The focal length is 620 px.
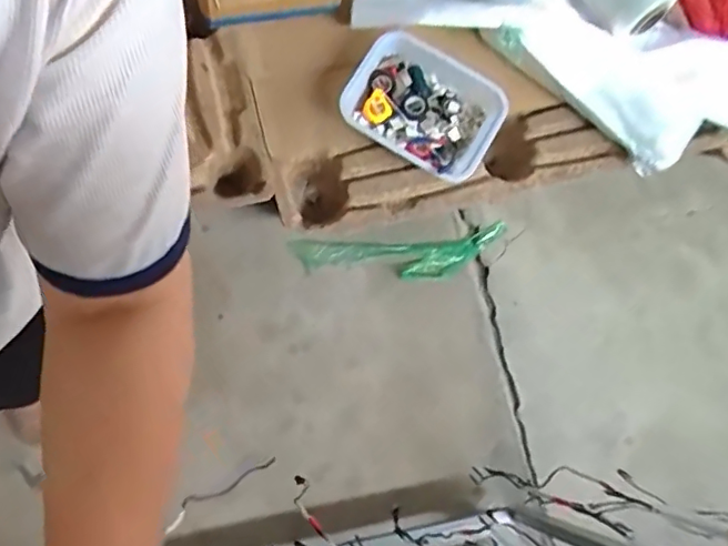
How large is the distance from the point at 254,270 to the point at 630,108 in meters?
0.891

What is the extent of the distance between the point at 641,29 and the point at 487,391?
855 millimetres

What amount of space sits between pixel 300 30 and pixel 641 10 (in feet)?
2.399

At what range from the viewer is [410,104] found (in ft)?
4.545

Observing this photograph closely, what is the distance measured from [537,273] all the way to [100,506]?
132.5 cm

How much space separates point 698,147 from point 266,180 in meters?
1.073

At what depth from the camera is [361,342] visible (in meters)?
1.438

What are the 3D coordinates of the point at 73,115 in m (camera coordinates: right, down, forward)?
(-0.120, -0.065, 0.248)

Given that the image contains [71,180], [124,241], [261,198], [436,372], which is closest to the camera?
[71,180]

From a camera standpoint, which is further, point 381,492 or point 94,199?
point 381,492

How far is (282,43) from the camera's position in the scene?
58.01 inches

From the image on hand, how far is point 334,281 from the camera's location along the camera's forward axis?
1.453 meters

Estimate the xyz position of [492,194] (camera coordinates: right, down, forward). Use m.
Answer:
(0.290, -0.178, 1.436)

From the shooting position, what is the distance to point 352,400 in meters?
1.395

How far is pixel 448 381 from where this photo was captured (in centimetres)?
142.9

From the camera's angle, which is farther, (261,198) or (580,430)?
(580,430)

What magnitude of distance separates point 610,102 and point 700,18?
38.3cm

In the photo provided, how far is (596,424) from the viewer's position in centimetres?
154.0

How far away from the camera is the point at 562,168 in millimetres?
1432

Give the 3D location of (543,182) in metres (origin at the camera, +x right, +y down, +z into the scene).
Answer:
(0.416, -0.211, 1.477)

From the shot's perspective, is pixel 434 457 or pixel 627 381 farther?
pixel 627 381

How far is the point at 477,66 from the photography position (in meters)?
1.414

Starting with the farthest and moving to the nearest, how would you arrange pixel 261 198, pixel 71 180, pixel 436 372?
pixel 436 372, pixel 261 198, pixel 71 180
